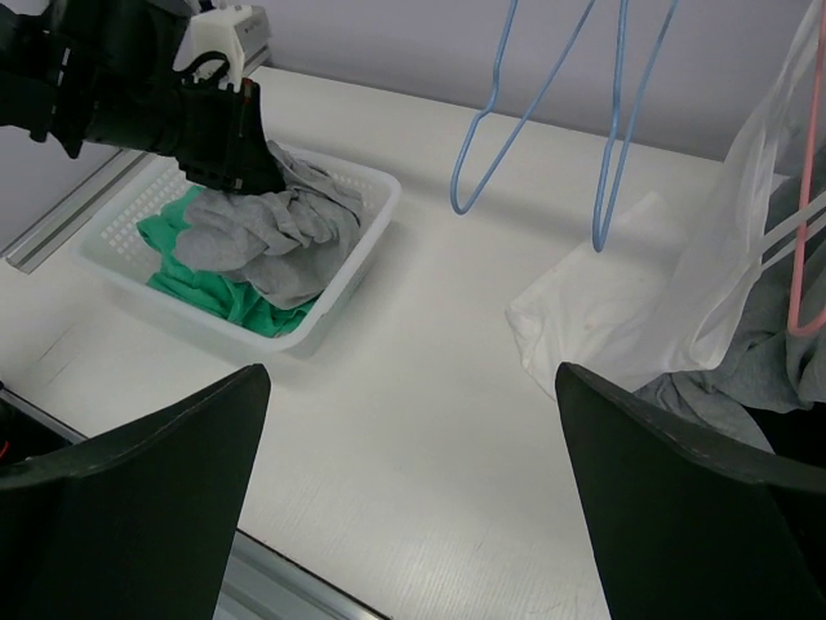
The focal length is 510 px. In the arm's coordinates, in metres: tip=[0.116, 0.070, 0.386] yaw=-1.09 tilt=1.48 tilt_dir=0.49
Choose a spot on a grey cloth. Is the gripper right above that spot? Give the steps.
Grey cloth: at (285, 242)
Spot straight below the gripper: (453, 566)
Gap right in the picture ≈ -0.149 m
Gap up in the picture ≈ 0.274 m
Picture right, in the arm's axes = (cos(yaw), sin(yaw)) = (cos(-1.09), sin(-1.09)) = (0.462, -0.887)
Picture up, in the arm's axes = (-sin(yaw), cos(yaw)) = (0.887, 0.462)
Move = gap right · picture right + gap up · picture up = -0.149 · (0.462, -0.887) + 0.274 · (0.887, 0.462) = (0.174, 0.259) m
Target = tip + move = (0.116, 0.070) + (0.174, 0.259) = (0.290, 0.329) m
Distance to move = √(0.174² + 0.259²) = 0.312 m
Lined up (within 0.02 m)? 0.312 ≥ 0.02, so no
